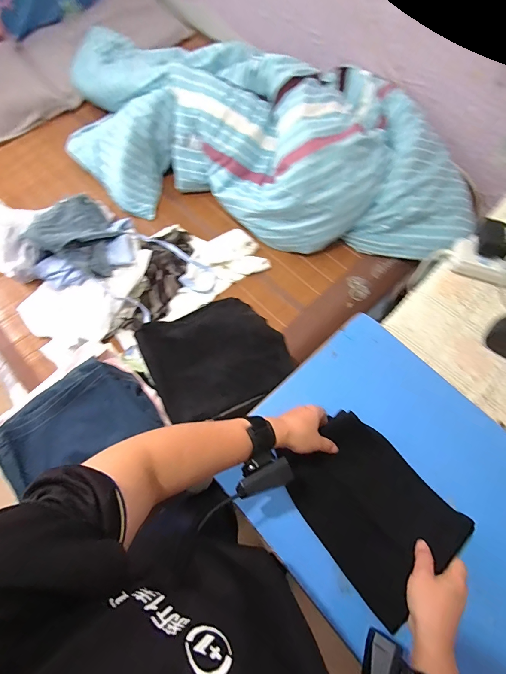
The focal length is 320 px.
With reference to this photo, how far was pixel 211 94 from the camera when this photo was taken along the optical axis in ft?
3.341

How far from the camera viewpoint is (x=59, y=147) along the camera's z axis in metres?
1.392

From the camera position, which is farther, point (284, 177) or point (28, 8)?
point (28, 8)

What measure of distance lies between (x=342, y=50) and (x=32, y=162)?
1.317m

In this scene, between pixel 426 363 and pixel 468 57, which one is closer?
pixel 426 363

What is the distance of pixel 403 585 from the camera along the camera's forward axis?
0.403 metres

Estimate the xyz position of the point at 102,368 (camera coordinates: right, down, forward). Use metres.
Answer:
(-0.303, 0.064, 0.652)

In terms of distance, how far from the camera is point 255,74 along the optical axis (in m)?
1.027

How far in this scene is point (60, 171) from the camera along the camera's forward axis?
1.362 meters

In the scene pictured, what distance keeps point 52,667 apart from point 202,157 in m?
1.250

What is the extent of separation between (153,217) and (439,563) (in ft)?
4.050

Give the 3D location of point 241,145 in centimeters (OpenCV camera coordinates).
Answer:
(-3.6, -60.3, 101.9)

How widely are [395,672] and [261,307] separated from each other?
0.813 metres

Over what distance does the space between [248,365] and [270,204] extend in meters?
0.517

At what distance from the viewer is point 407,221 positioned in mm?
997

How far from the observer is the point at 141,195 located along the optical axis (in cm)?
117.4

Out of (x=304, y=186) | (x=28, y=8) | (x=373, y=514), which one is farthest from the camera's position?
(x=28, y=8)

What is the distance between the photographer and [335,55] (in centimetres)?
123.2

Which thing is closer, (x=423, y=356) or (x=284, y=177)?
(x=423, y=356)

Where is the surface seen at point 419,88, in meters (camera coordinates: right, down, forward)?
(0.552, -0.827, 1.076)

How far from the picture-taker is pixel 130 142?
109.3cm

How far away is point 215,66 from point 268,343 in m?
1.055

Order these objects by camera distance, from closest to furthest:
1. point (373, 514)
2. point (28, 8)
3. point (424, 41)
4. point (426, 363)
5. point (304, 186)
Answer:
1. point (373, 514)
2. point (426, 363)
3. point (304, 186)
4. point (424, 41)
5. point (28, 8)
